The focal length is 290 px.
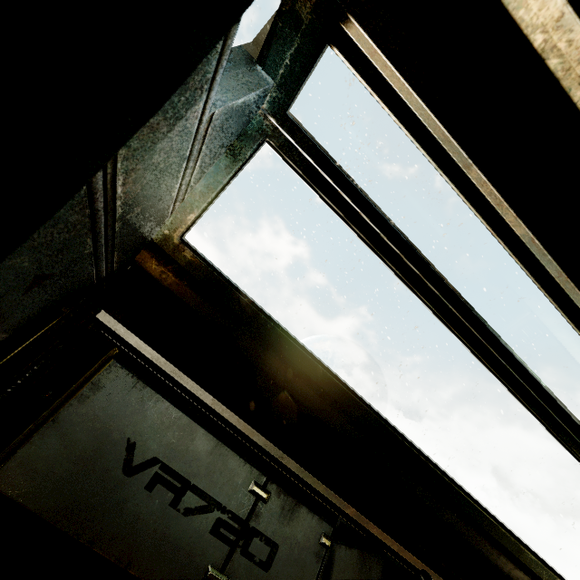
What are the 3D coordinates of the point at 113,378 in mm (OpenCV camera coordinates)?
(-847, 425, 1394)

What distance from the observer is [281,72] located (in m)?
1.10

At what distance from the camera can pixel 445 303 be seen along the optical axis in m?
1.44

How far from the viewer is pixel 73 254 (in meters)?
0.87

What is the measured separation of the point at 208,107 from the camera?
870mm

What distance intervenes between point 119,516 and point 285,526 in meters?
0.83

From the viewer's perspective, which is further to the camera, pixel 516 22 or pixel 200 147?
pixel 200 147

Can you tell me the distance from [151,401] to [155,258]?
0.70 metres

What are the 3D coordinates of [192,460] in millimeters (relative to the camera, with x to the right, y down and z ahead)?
(-484, 849, 1440)

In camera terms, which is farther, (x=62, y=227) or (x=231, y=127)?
(x=231, y=127)

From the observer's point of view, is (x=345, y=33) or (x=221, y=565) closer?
(x=345, y=33)

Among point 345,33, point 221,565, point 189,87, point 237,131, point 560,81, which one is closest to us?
point 189,87

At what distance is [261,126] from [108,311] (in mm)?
1124

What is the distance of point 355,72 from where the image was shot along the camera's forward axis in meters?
0.98

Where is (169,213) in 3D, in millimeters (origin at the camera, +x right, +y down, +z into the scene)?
(-533, -340, 1286)

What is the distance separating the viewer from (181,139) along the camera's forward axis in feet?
2.89

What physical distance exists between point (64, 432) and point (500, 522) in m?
2.44

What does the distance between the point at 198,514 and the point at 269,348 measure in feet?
2.76

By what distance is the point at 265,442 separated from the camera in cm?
160

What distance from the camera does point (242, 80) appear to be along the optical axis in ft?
3.40

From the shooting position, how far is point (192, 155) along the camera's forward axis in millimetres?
1028

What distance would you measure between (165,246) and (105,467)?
1.01m

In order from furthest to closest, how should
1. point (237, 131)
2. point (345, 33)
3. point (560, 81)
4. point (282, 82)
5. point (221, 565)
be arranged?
1. point (221, 565)
2. point (237, 131)
3. point (282, 82)
4. point (345, 33)
5. point (560, 81)
